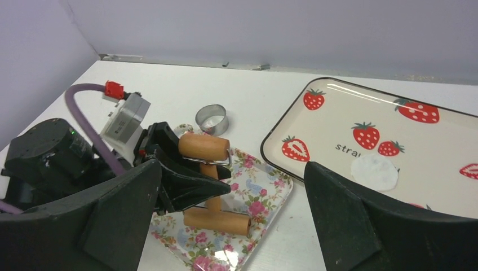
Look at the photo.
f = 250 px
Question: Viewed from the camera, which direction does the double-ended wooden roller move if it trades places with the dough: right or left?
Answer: Right.

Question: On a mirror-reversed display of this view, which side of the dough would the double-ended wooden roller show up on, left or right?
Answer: Right.

